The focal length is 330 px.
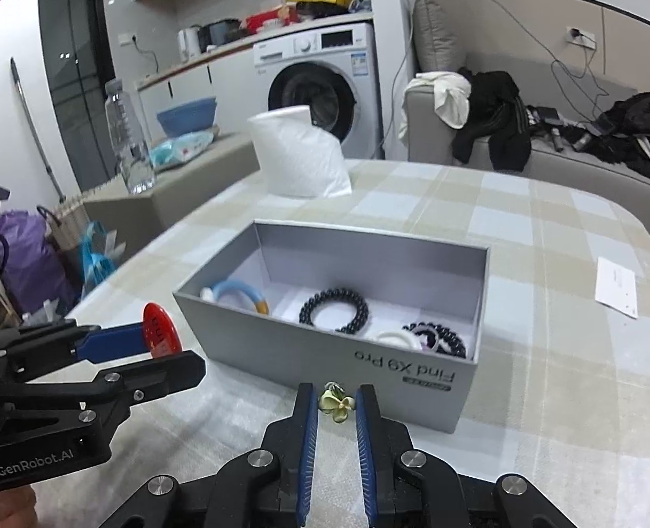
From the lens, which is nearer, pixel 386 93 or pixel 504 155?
pixel 504 155

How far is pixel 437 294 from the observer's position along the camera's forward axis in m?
0.215

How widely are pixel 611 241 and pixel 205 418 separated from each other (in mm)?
459

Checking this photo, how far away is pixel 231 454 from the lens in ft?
0.531

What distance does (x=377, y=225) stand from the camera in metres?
0.363

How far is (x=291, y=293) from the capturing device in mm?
276

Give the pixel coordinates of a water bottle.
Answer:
(128, 140)

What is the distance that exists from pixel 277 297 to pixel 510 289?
198 mm

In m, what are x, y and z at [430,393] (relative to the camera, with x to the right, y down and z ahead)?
(0.050, 0.061, 0.142)

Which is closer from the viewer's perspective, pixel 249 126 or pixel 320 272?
pixel 320 272

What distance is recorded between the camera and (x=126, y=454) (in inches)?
6.37

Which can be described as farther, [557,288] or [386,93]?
[386,93]

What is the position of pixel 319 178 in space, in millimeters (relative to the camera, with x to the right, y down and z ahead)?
(-8, -120, 449)

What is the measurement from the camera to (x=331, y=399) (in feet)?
0.375

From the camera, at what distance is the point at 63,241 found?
902mm

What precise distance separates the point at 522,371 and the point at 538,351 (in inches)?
0.94

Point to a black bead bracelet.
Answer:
(333, 310)

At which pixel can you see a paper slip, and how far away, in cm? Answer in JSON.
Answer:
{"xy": [616, 284], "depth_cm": 22.8}

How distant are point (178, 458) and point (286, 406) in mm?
78

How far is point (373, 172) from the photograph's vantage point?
51.4 cm

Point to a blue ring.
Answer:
(237, 293)
